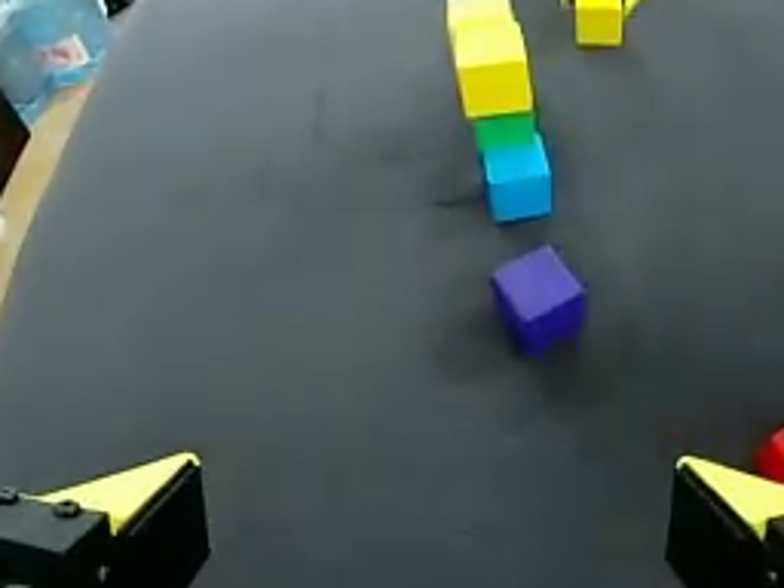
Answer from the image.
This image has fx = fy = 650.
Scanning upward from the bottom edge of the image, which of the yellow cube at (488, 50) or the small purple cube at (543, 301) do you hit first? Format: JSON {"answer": "the small purple cube"}
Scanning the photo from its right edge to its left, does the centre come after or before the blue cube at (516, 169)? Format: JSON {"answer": "after"}
